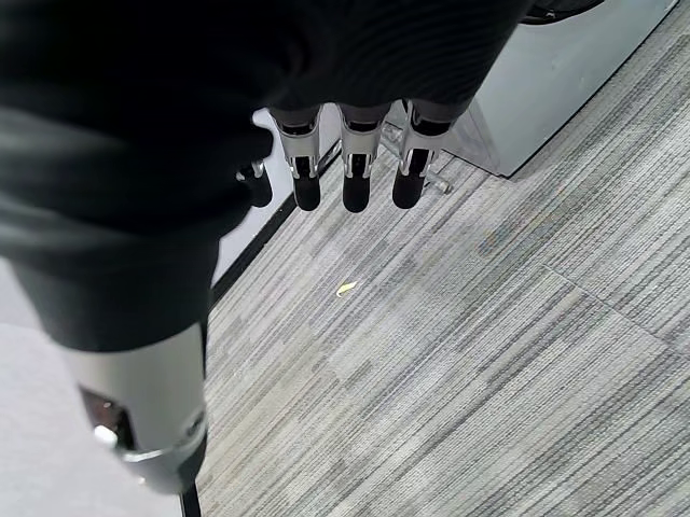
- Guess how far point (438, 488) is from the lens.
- Around 59.1 centimetres.
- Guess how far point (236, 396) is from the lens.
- Around 97.5 centimetres.
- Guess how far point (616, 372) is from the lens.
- Around 50.1 centimetres.
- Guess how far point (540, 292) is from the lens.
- Around 60.0 centimetres.
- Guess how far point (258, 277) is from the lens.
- Around 111.8 centimetres.
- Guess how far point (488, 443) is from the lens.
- Around 56.9 centimetres.
